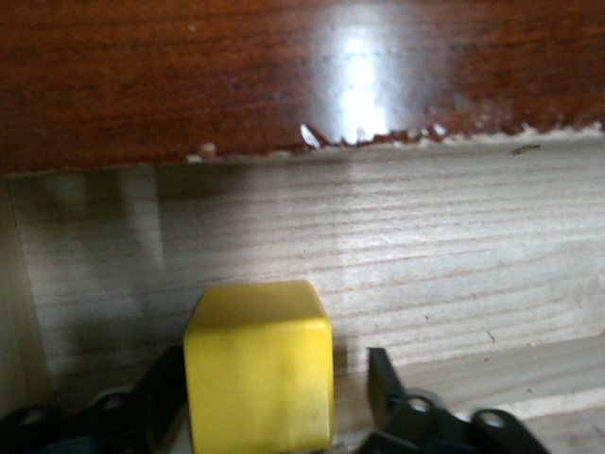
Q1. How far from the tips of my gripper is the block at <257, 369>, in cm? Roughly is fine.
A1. approx. 4 cm

